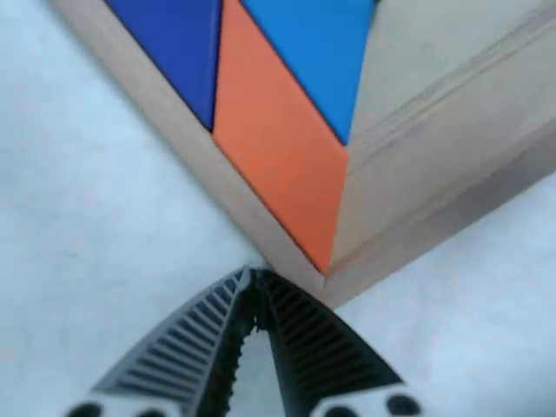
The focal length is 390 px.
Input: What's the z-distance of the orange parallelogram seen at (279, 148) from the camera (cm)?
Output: About 11.8 centimetres.
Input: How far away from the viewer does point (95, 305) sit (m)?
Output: About 0.134 metres.
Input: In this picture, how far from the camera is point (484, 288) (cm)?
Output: About 12.9 centimetres.
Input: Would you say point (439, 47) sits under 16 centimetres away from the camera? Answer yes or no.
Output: Yes.
